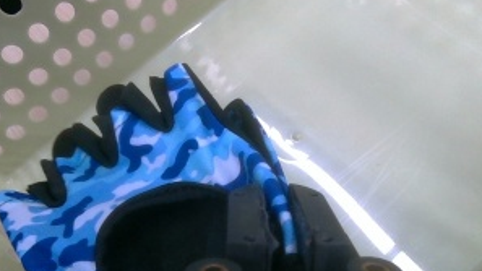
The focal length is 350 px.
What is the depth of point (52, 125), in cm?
19.6
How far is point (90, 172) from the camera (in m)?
0.117
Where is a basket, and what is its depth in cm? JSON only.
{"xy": [413, 96], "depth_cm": 16.9}
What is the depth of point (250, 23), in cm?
20.1
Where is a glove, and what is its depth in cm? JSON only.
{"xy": [190, 145], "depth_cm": 10.4}
